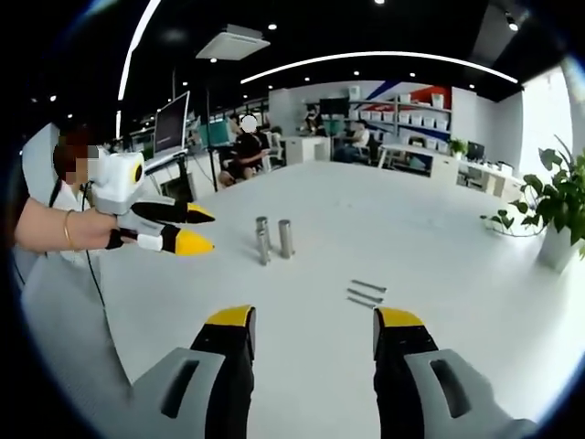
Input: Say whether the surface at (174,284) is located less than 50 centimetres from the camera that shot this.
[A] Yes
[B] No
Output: [A]
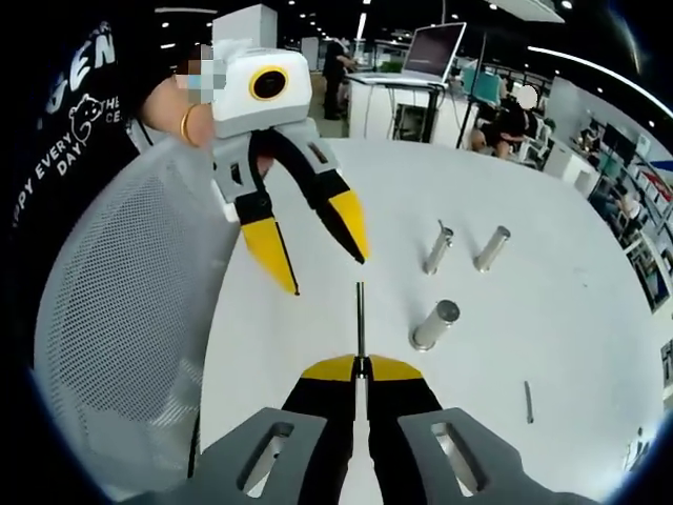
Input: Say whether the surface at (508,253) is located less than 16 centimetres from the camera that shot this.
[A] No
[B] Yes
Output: [A]
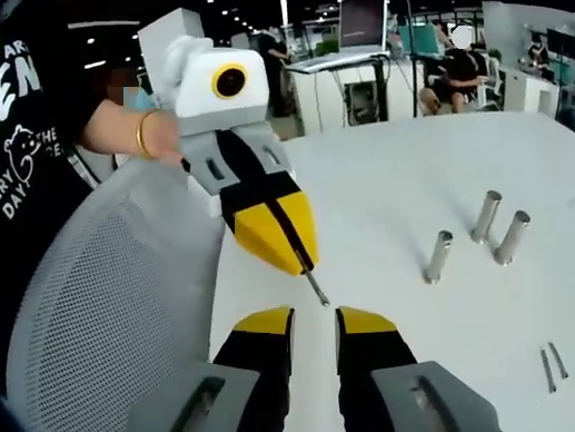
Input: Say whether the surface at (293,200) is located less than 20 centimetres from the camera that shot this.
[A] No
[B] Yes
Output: [B]
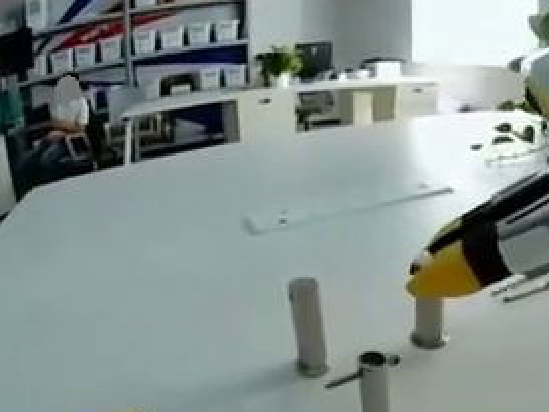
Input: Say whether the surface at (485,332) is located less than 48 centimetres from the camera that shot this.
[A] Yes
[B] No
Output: [A]
